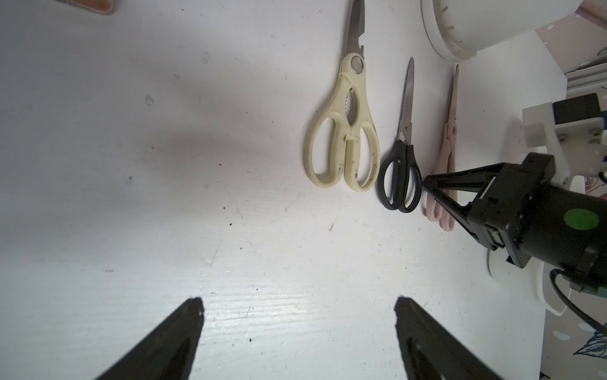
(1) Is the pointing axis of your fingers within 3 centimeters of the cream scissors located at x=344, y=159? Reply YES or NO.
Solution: NO.
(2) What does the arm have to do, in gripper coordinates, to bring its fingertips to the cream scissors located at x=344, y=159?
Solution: It's 0.040 meters to the right, 0.021 meters up and 0.121 meters forward in the gripper's frame.
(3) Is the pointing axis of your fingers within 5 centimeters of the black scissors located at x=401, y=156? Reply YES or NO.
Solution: NO.
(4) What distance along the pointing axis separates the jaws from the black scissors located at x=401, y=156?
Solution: Looks like 0.162 meters.
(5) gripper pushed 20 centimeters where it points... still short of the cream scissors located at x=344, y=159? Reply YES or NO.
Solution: NO.
